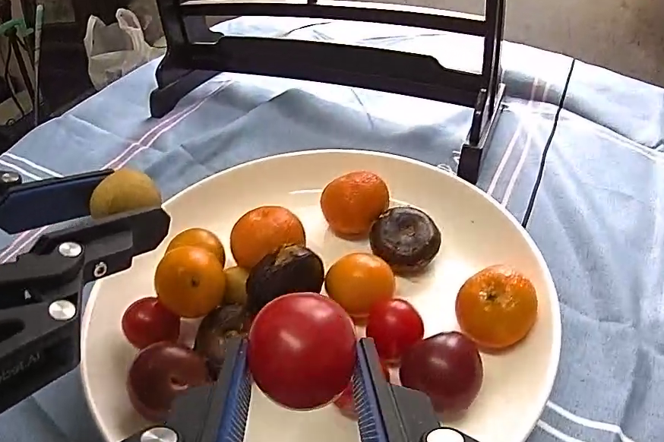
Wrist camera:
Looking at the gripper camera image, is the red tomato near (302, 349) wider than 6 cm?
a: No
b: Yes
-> a
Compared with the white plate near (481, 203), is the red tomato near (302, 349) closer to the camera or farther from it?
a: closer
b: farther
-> a
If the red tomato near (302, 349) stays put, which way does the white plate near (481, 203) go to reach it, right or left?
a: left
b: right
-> a
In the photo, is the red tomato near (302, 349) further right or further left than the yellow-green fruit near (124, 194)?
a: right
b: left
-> a
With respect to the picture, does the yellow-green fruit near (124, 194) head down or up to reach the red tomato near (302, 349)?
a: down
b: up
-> a
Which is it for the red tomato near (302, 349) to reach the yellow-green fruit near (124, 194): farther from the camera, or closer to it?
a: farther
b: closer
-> a
